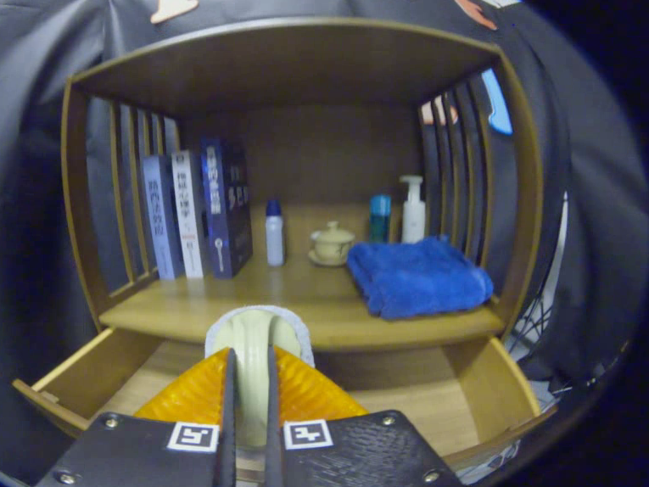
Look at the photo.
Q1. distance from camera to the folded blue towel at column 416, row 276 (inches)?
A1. 13.1 in, roughly.

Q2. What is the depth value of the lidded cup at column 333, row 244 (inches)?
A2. 19.3 in, roughly.

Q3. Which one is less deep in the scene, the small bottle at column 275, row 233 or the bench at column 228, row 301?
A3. It's the bench.

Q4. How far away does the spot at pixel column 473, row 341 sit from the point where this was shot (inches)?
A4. 12.7 in, roughly.

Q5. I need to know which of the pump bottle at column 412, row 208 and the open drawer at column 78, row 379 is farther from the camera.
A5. That's the pump bottle.

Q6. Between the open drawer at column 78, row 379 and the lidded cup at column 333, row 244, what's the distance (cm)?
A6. 46.0 cm

